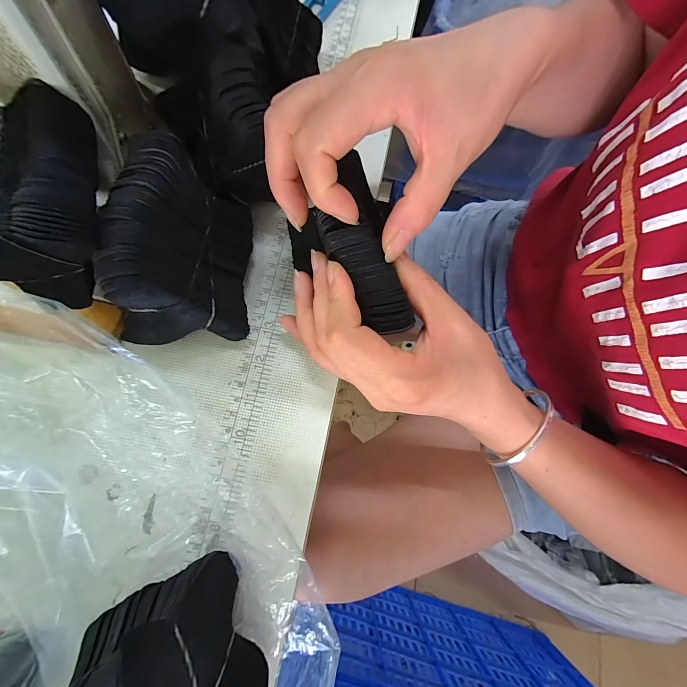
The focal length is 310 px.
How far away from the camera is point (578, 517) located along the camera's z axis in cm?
22.2

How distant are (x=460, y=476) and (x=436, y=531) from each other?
0.06 m

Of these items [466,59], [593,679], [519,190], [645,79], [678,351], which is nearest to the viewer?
[466,59]

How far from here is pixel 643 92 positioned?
19.0 centimetres

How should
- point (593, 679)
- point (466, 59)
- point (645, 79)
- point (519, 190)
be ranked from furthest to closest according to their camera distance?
point (593, 679)
point (519, 190)
point (645, 79)
point (466, 59)

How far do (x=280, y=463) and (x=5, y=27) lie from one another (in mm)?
247

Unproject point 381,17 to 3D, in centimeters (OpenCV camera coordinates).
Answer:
(3.6, -30.7, 29.6)

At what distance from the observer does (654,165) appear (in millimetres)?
165

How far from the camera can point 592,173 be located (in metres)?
0.22

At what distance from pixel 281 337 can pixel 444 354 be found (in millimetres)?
112

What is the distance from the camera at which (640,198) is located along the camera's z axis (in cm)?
17.2

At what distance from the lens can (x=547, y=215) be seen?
0.29m

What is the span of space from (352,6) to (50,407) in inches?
16.43

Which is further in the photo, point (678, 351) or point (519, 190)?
point (519, 190)

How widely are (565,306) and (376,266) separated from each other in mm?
184

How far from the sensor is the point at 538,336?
31.1 centimetres

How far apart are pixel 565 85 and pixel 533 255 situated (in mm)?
136

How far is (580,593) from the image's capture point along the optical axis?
640mm

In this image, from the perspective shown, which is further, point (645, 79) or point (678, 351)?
point (645, 79)

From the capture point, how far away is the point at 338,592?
1.005ft

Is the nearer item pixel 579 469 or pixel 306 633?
pixel 306 633

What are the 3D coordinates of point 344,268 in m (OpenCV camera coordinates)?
(0.000, -0.039, 0.163)

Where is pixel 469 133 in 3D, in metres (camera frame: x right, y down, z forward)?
(0.060, -0.100, 0.149)
